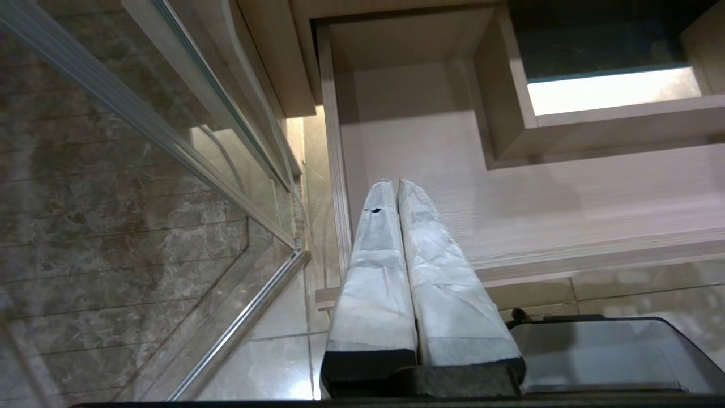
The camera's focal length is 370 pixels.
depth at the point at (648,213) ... 570 millimetres.
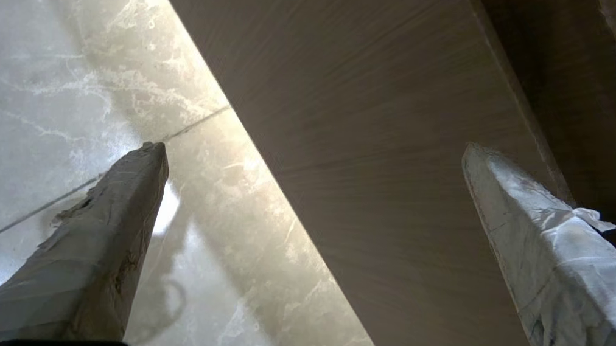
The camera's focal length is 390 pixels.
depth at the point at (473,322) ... 250 millimetres.
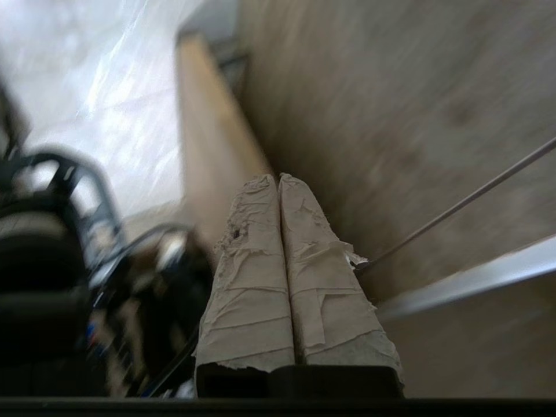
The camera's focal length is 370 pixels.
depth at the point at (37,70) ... 645 millimetres.
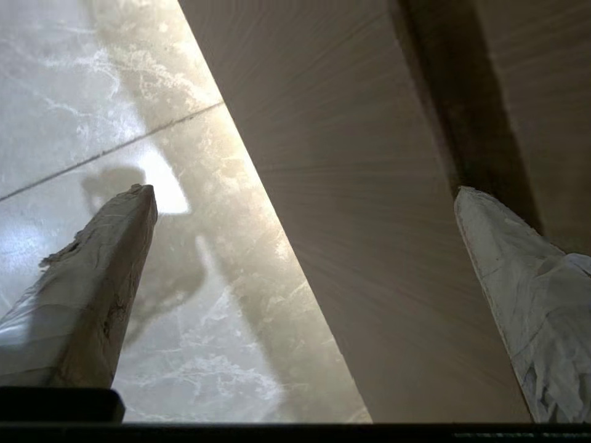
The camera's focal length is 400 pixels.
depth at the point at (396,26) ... 138 millimetres.
